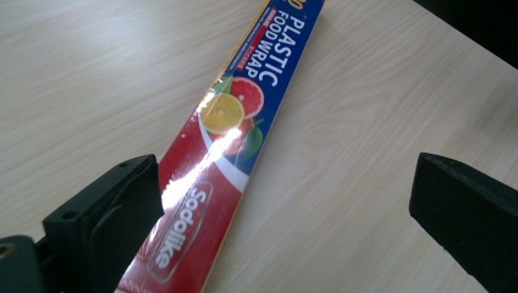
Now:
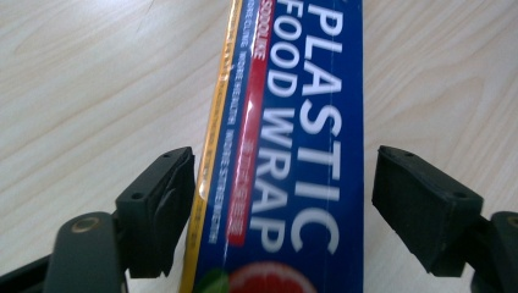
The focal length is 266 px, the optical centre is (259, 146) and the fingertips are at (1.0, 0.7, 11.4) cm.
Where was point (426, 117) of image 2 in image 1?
[357, 110]
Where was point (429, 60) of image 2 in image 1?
[360, 81]
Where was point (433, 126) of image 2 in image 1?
[360, 115]
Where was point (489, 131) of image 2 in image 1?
[392, 119]
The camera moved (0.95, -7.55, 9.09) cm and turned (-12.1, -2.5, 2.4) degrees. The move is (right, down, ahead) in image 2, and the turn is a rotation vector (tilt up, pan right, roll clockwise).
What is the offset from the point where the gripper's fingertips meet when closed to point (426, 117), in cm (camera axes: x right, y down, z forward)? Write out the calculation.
Same point in image 1: (357, 110)
Lens distortion: small
With the camera's turn undone = (357, 110) rotated by (12.1, 2.5, -2.4) degrees = (373, 44)
Disparity in y = 44 - 117 = -73 px
Pixels from centre = 44 - 146 = -102 px
Depth = (focal length · move down - pixels from centre · move ahead) / disparity = (266 · (-7.55) - (-102) · 9.09) / (-73) = (-2008.3 - (-927.18)) / (-73) = -1081.12 / (-73) = 14.8 cm
Right of the camera = (x - centre x) · depth / focal length = (426 - 259) · 14.8 / 266 = 9.3 cm
Down from the camera = (y - centre y) · depth / focal length = (117 - 146) · 14.8 / 266 = -1.6 cm
Offset = (right, down, depth) - fingertips = (9.3, -1.6, 14.8) - (1.0, 0.7, 11.4) = (8.3, -2.3, 3.4) cm
Between the fingers? no
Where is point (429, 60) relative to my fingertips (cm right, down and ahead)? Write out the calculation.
Same point in image 1: (360, 81)
Lens distortion: small
With the camera's turn undone = (360, 81) rotated by (12.1, 2.5, -2.4) degrees = (378, 10)
Disparity in x = 378 - 429 = -51 px
Pixels from centre = 378 - 259 = 119 px
Depth = (focal length · move right - pixels from centre · move ahead) / disparity = (266 · 0.95 - 119 · 9.09) / (-51) = (252.7 - 1081.71) / (-51) = -829.01 / (-51) = 16.3 cm
Right of the camera ≈ 10.6 cm
Down from the camera ≈ -5.3 cm
Offset = (right, down, depth) - fingertips = (10.6, -5.3, 16.3) - (1.0, 0.7, 11.4) = (9.6, -6.0, 4.9) cm
Between the fingers? no
